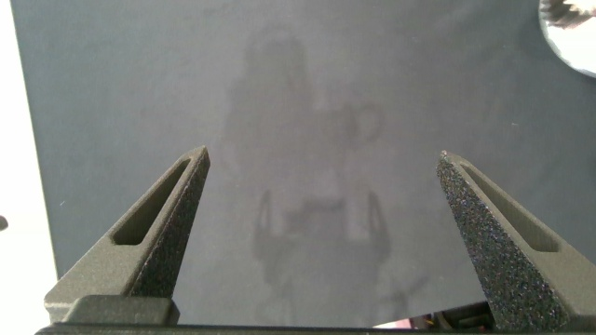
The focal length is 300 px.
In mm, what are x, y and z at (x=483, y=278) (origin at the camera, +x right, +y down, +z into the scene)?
(58, 35, 93)

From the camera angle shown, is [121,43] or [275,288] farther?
[121,43]

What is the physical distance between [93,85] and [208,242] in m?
0.208

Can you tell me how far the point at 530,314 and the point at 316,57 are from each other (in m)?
0.282

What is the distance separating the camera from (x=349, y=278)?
29.4cm

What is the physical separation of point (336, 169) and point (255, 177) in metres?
0.082

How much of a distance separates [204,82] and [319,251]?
21.0 cm

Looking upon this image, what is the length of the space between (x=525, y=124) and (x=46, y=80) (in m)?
0.499

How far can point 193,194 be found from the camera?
4.18 inches

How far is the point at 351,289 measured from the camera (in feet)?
0.962

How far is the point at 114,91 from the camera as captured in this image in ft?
1.044

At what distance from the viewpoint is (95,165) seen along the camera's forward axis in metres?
0.313

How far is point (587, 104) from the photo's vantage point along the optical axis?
0.292 metres

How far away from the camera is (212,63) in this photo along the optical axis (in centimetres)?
31.6

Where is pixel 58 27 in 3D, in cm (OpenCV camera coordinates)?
(-26.1, -15.2, 32.6)

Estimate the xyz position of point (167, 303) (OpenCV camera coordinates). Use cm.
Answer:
(-2.7, 2.8, 6.1)

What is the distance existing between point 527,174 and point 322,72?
22.5cm

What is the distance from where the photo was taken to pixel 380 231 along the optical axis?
296mm

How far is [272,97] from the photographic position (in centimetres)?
31.0

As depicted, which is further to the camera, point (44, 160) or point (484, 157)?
point (44, 160)
